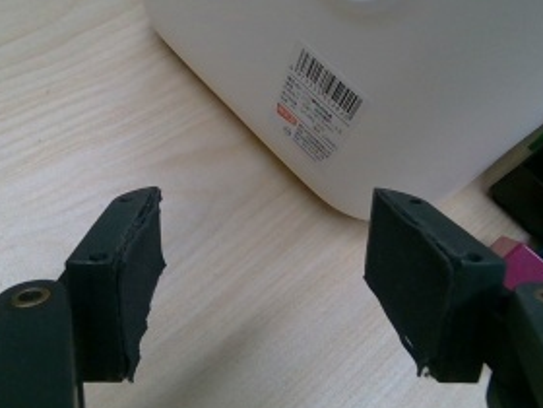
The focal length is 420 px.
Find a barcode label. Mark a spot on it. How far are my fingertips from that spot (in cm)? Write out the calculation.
Where the fingertips would meet: pixel (266, 228), depth ≈ 11.4 cm
Barcode label: pixel (311, 68), depth ≈ 12.8 cm
Forward = object depth − fingertip depth = 12.8 − 11.4 = 1.4 cm
Right of the fingertips ≈ 1.5 cm
Down from the fingertips ≈ -4.7 cm
Distance = √(forward² + right² + down²) = √(1.4² + 1.5² + (-4.7)²) = 5.1 cm
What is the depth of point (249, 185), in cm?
17.6
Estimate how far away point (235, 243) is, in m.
0.16
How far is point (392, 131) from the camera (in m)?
0.12
